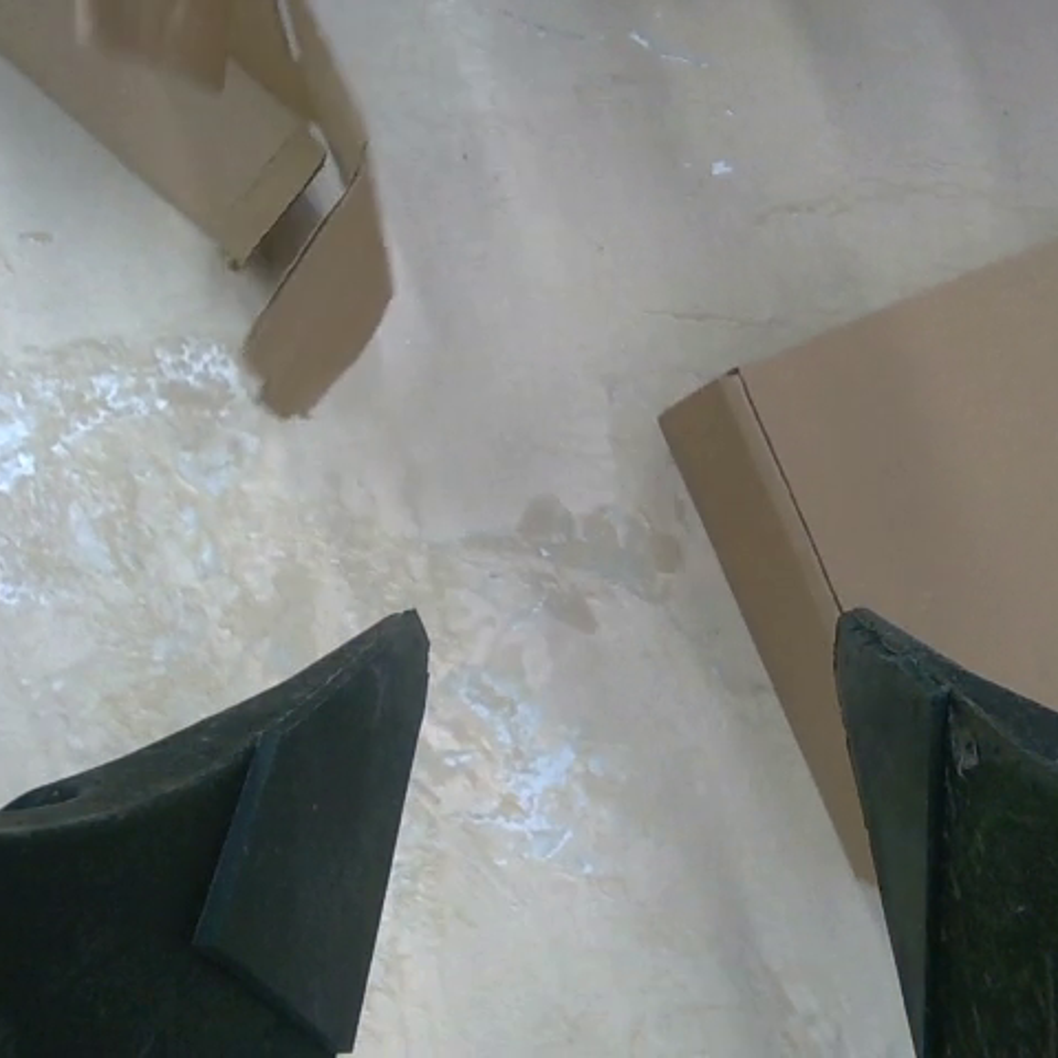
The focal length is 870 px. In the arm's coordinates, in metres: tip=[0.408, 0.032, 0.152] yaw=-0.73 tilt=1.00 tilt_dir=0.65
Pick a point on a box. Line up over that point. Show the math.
Box: at (1045, 461)
Going straight down, the gripper lands at: (505, 621)
Gap right in the image ~ 0.164 m
Gap up in the image ~ 0.050 m
Image right, in the arm's axes = (cos(yaw), sin(yaw)) = (cos(-0.73), sin(-0.73)) = (0.745, -0.667)
Image up, in the arm's axes = (-sin(yaw), cos(yaw)) = (0.667, 0.745)
Move = gap right * image right + gap up * image up = 0.164 * (0.745, -0.667) + 0.050 * (0.667, 0.745) = (0.156, -0.072) m
Goal = tip + move = (0.408, 0.032) + (0.156, -0.072) = (0.564, -0.040) m
Distance to move = sqrt(0.156**2 + (-0.072)**2) = 0.172 m
Already lined up (within 0.02 m)? 0.172 >= 0.02, so no
